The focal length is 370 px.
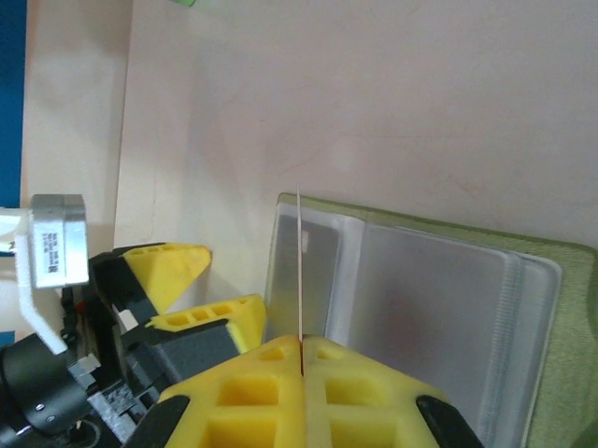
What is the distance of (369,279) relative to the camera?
0.164m

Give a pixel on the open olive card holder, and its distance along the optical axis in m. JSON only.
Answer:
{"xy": [575, 317], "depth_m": 0.104}

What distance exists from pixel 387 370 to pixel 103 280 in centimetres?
24.3

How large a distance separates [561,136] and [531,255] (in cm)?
3.7

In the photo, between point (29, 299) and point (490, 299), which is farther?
point (29, 299)

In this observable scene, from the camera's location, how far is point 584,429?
0.101 metres

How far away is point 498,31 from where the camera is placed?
0.124 m

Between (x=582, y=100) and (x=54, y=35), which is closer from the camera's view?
(x=582, y=100)

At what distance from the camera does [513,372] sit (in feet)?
0.375

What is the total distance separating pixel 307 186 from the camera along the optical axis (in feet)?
0.668

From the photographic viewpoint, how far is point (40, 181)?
0.561 meters

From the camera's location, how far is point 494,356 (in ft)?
0.390

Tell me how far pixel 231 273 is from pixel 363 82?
6.43 inches

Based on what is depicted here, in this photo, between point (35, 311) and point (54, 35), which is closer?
point (35, 311)

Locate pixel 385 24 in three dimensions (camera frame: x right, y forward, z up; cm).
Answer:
(3.9, 16.3, 8.9)

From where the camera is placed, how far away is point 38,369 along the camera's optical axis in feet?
0.619

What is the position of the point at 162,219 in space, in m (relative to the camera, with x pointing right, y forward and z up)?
(-0.149, 0.405, 0.005)

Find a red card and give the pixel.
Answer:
(299, 271)

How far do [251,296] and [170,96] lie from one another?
0.926ft
